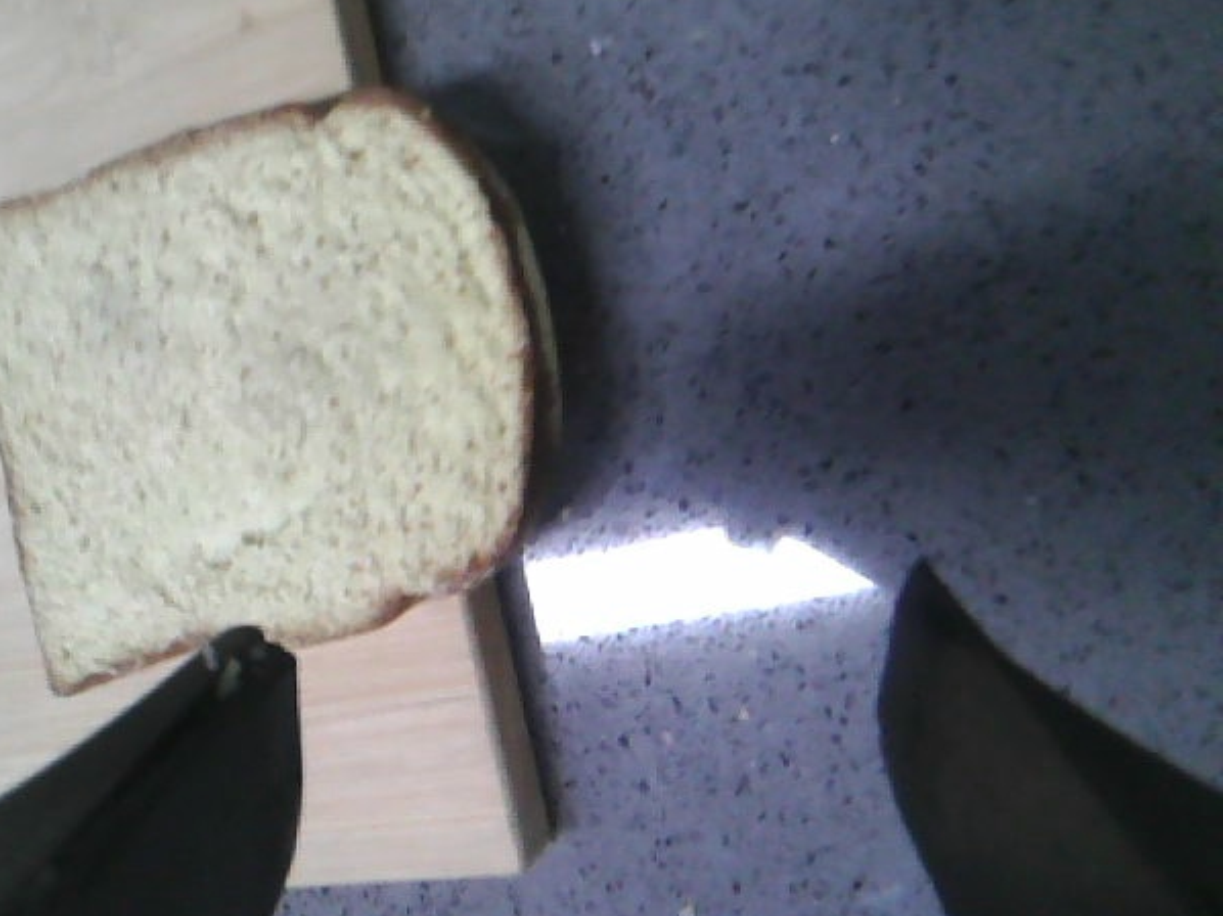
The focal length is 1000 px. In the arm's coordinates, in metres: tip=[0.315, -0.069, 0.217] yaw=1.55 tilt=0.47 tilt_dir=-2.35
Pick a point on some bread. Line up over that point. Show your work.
Bread: pixel (252, 342)
Spot straight below the gripper: (757, 540)
Gap right in the image ≈ -0.100 m
Gap up in the image ≈ 0.045 m
Image right, in the arm's axes = (cos(yaw), sin(yaw)) = (cos(1.55), sin(1.55)) = (0.021, 1.000)
Image up, in the arm's axes = (-sin(yaw), cos(yaw)) = (-1.000, 0.021)
Move = gap right × image right + gap up × image up = -0.100 × (0.021, 1.000) + 0.045 × (-1.000, 0.021) = (-0.047, -0.099) m
Goal = tip + move = (0.315, -0.069) + (-0.047, -0.099) = (0.268, -0.168) m
Distance to move = √((-0.047)² + (-0.099)²) = 0.110 m
Lined up already (within 0.02 m)? 0.110 ≥ 0.02, so no
